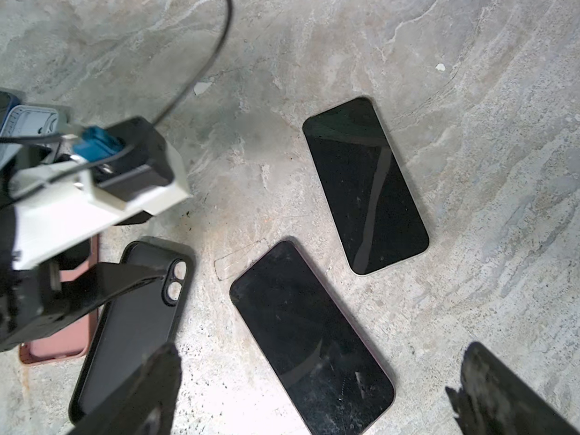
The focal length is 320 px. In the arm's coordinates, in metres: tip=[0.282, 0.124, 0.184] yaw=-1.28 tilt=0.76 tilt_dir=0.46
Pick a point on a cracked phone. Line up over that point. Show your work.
Cracked phone: at (335, 382)
Where the gripper would land: (349, 307)
Offset right in the picture ≈ -0.011 m
Offset up in the picture ≈ -0.051 m
Picture right, in the arm's axes = (cos(yaw), sin(yaw)) = (cos(-1.28), sin(-1.28)) = (0.287, -0.958)
Picture up, in the arm's axes = (-sin(yaw), cos(yaw)) = (0.958, 0.287)
Move = offset right × picture right + offset up × picture up = -0.011 × (0.287, -0.958) + (-0.051) × (0.958, 0.287) = (-0.052, -0.004) m
New position = tip + move = (0.282, 0.124) + (-0.052, -0.004) = (0.230, 0.120) m
Length of the move = √((-0.052)² + (-0.004)²) = 0.052 m
Lined up before the move (within 0.02 m)? 0.052 ≥ 0.02, so no
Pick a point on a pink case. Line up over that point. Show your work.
Pink case: at (67, 343)
Where the gripper would land: (349, 307)
Offset right in the picture ≈ -0.262 m
Offset up in the picture ≈ -0.032 m
Picture right, in the arm's axes = (cos(yaw), sin(yaw)) = (cos(-1.28), sin(-1.28)) = (0.287, -0.958)
Picture up, in the arm's axes = (-sin(yaw), cos(yaw)) = (0.958, 0.287)
Move = offset right × picture right + offset up × picture up = -0.262 × (0.287, -0.958) + (-0.032) × (0.958, 0.287) = (-0.106, 0.242) m
New position = tip + move = (0.282, 0.124) + (-0.106, 0.242) = (0.176, 0.366) m
Length of the move = √((-0.106)² + 0.242²) = 0.264 m
Lined up before the move (within 0.02 m)? 0.264 ≥ 0.02, so no
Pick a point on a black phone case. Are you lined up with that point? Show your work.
Black phone case: at (139, 320)
Where the gripper would land: (349, 307)
Offset right in the picture ≈ -0.191 m
Offset up in the picture ≈ -0.012 m
Picture right, in the arm's axes = (cos(yaw), sin(yaw)) = (cos(-1.28), sin(-1.28)) = (0.287, -0.958)
Picture up, in the arm's axes = (-sin(yaw), cos(yaw)) = (0.958, 0.287)
Move = offset right × picture right + offset up × picture up = -0.191 × (0.287, -0.958) + (-0.012) × (0.958, 0.287) = (-0.066, 0.180) m
New position = tip + move = (0.282, 0.124) + (-0.066, 0.180) = (0.216, 0.304) m
Length of the move = √((-0.066)² + 0.180²) = 0.192 m
Lined up (within 0.02 m)? 0.192 ≥ 0.02, so no
